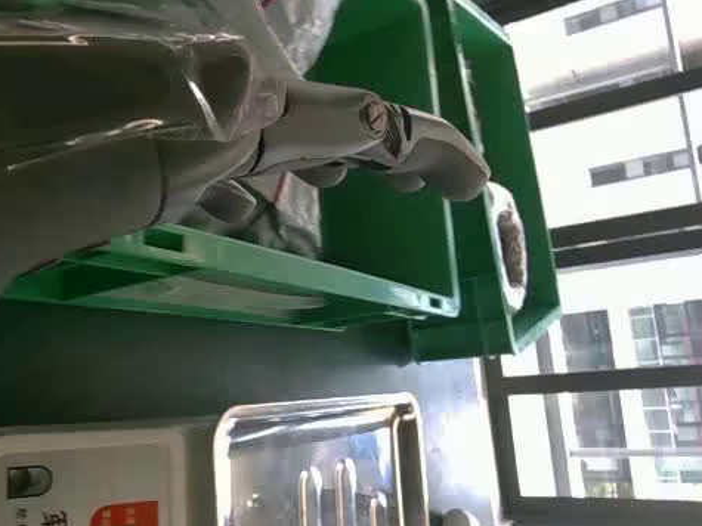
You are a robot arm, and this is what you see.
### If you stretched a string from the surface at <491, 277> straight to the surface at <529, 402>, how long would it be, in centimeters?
Roughly 135.6 centimeters in a straight line.

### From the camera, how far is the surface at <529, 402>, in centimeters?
That's 184.7 centimeters.

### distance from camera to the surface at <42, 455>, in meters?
Roughly 0.257 meters from the viewpoint.

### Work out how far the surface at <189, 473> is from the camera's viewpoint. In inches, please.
Around 11.1 inches.

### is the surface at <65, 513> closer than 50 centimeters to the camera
Yes

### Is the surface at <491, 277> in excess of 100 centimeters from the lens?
No

